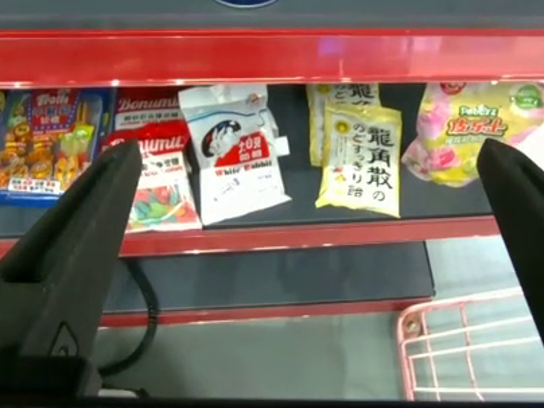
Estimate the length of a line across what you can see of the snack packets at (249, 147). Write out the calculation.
Physical size ~ 14.5 cm
Edge pixels: (197, 157), (286, 141)
Size in pixels = sqrt((286 - 197)**2 + (157 - 141)**2) = 90 px
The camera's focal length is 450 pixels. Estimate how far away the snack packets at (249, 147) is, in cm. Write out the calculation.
Distance from the camera = focal length * physical size / size in pixels = 450 * 14.5 / 90 = 72.5 cm
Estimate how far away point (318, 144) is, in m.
0.74
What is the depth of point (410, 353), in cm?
102.5
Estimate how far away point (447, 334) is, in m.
1.05
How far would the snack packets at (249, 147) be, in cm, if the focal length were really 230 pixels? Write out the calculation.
Distance from the camera = focal length * physical size / size in pixels = 230 * 14.5 / 90 = 37.1 cm
